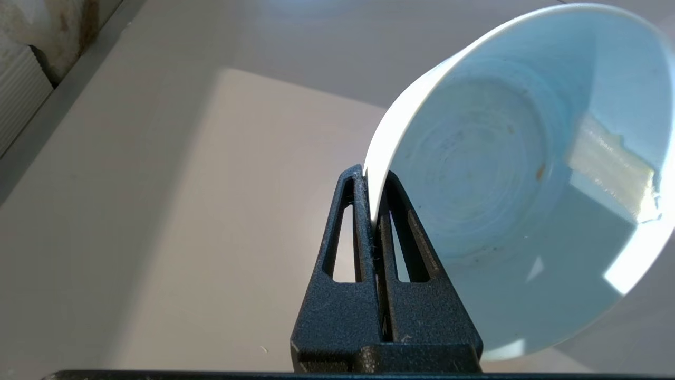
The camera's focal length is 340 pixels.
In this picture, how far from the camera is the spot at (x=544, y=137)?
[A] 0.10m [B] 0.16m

[B]

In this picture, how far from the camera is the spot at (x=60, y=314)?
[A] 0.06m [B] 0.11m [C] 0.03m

[B]

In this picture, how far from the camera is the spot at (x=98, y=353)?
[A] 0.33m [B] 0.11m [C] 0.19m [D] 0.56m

[B]

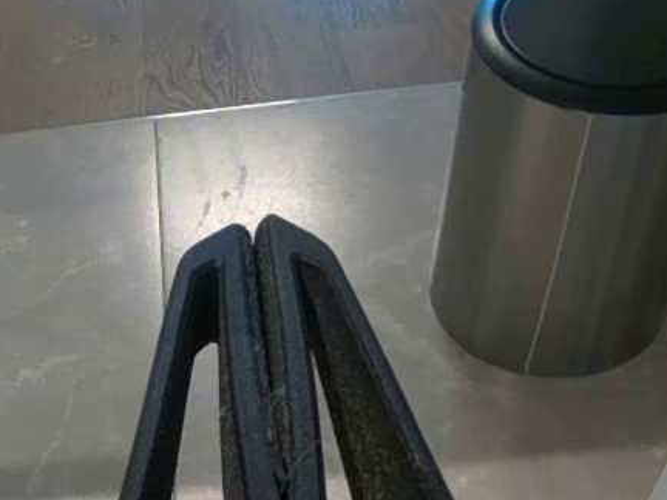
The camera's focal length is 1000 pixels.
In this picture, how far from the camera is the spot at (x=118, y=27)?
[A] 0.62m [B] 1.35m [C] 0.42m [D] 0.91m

[B]

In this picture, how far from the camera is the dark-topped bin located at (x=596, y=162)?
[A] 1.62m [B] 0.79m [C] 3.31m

[B]

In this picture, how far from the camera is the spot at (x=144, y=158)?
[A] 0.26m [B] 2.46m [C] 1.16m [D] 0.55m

[C]

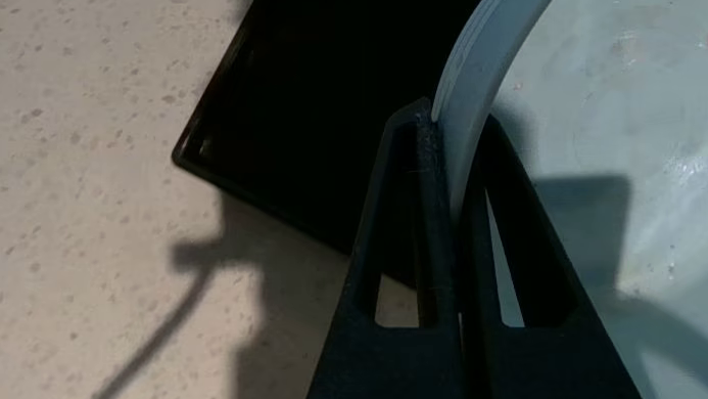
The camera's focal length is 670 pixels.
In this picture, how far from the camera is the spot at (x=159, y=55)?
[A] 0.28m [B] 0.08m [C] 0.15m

[A]

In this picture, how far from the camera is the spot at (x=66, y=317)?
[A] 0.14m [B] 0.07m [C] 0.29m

[C]

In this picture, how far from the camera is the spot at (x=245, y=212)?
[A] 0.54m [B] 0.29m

[B]

